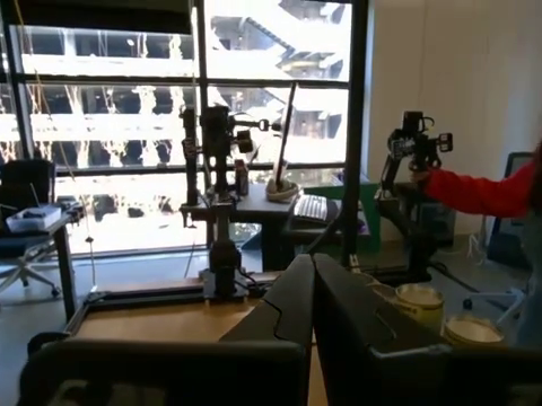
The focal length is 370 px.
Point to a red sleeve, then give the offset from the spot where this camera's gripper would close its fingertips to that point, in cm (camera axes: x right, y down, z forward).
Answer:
(477,192), offset (45.9, -4.5, 71.3)

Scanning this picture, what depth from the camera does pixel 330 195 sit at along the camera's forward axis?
288.3cm

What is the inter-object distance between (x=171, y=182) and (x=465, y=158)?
2.848 m

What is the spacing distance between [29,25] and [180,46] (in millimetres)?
1211

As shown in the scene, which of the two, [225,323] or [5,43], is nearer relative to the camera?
[225,323]

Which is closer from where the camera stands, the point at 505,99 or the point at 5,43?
the point at 5,43

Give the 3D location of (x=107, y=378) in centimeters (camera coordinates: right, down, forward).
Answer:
(-1.6, 1.7, 3.6)

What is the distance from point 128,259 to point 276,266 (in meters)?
2.410

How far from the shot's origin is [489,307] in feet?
8.411

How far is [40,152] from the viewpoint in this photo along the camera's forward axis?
3262mm

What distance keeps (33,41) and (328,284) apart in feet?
12.706

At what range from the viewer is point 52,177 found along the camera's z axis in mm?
2880

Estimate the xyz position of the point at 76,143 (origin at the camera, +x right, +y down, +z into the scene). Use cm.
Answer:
(-175.7, -53.5, 331.4)

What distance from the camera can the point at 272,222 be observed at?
1446 millimetres

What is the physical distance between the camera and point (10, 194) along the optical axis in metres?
2.276

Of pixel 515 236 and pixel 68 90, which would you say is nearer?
pixel 515 236

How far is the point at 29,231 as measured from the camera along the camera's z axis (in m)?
1.980

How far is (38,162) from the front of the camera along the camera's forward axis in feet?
9.526
